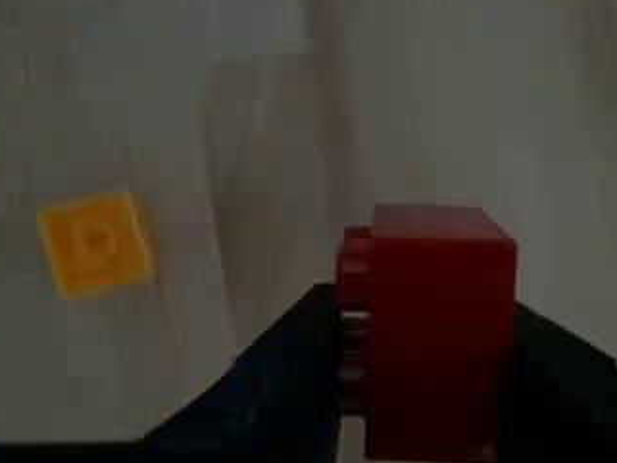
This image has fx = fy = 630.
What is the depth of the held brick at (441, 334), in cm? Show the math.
True size ≈ 2.0 cm
Endpoints: (363, 331), (513, 337)
Size in the image = √((513 − 363)² + (337 − 331)²) = 150 px
Distance = focal length × true size ÷ size in the image = 630 × 2.0 ÷ 150 = 8.4 cm
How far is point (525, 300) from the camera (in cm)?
26.8
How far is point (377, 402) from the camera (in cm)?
8.4
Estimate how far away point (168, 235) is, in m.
0.24
